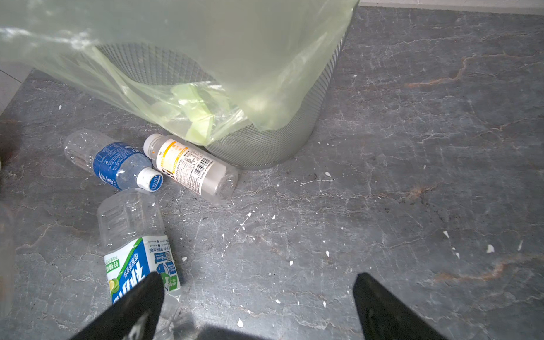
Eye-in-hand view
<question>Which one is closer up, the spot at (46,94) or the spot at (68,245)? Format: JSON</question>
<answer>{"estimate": "spot at (68,245)"}</answer>
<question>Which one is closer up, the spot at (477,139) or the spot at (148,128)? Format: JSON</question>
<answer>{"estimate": "spot at (477,139)"}</answer>
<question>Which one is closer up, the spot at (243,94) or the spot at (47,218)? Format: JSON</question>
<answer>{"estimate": "spot at (243,94)"}</answer>
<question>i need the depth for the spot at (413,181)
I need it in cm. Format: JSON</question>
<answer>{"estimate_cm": 29.4}</answer>
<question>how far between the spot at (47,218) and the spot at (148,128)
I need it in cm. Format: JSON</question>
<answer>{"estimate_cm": 22.5}</answer>
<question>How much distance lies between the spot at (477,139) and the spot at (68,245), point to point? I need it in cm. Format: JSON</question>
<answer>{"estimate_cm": 65.1}</answer>
